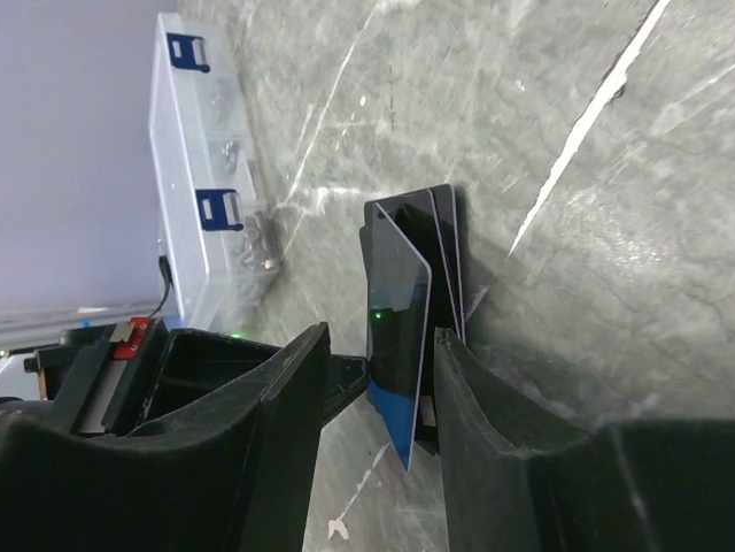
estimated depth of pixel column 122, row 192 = 0.694 metres
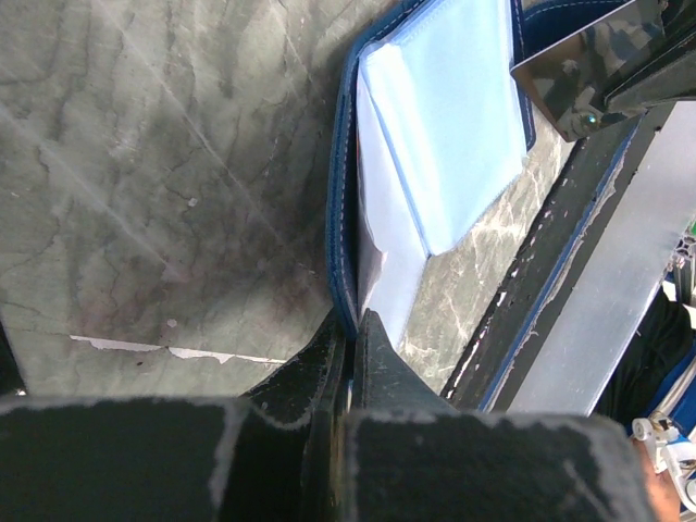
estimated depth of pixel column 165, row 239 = 0.126 metres
